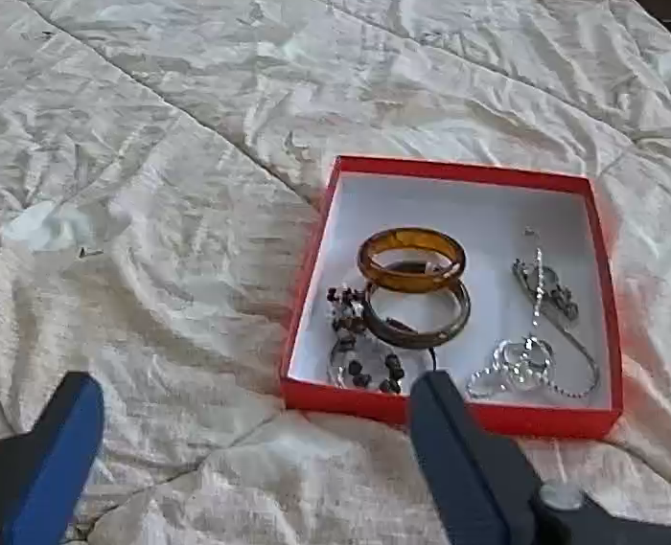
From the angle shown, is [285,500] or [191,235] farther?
[191,235]

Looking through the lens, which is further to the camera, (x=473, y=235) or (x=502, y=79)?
(x=502, y=79)

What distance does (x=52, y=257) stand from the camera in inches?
16.95

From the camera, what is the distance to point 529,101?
56.4 centimetres

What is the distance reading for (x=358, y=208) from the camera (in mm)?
467

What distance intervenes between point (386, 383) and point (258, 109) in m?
0.32

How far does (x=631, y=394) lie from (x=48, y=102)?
0.64m

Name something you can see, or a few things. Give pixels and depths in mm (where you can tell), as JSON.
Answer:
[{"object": "beaded bracelet", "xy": [357, 359]}, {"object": "brown bangle", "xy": [416, 316]}, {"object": "amber bangle", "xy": [411, 259]}, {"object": "red tray", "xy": [309, 295], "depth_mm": 381}, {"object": "silver chain", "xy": [529, 362]}]

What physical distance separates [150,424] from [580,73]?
1.858 ft

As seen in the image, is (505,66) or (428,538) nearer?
(428,538)

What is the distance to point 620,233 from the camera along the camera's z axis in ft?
1.39

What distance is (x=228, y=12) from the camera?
0.75 meters

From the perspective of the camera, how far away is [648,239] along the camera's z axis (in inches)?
16.65

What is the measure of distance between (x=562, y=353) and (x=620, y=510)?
118 millimetres

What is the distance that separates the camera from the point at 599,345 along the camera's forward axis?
36.7 cm

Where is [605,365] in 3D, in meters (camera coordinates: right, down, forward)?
(0.177, 0.062, 0.354)

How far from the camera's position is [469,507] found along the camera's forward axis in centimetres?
8.7

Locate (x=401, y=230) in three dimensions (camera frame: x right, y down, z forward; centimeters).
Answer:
(4.9, -3.1, 43.7)
